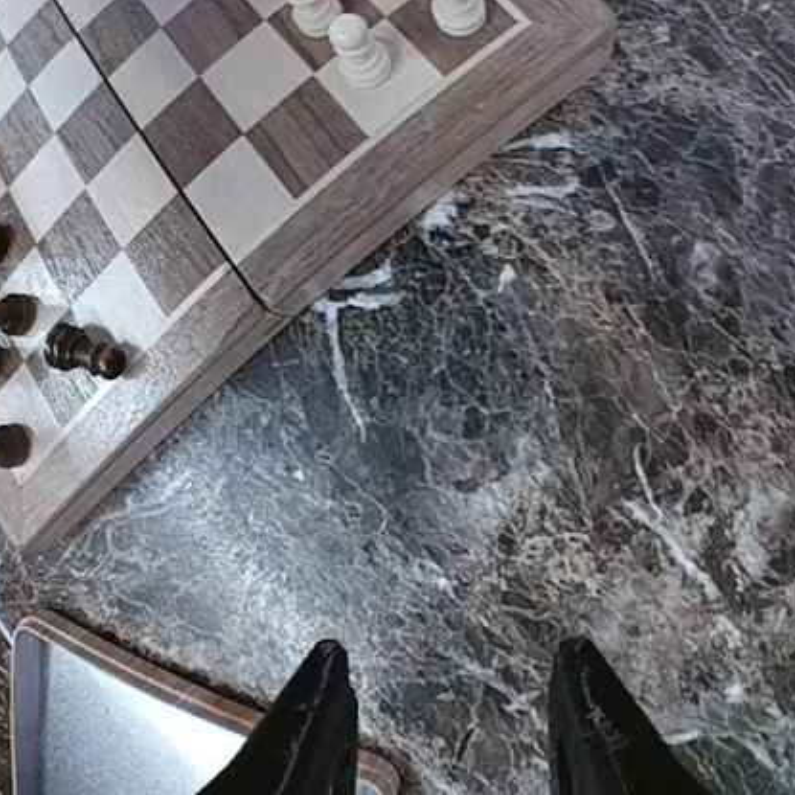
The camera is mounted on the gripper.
Straight-line range from the fingertips to the dark pawn at (69,349): 169 millimetres.
Measured at the fingertips, my distance to the chessboard at (188,167) is 174 millimetres.
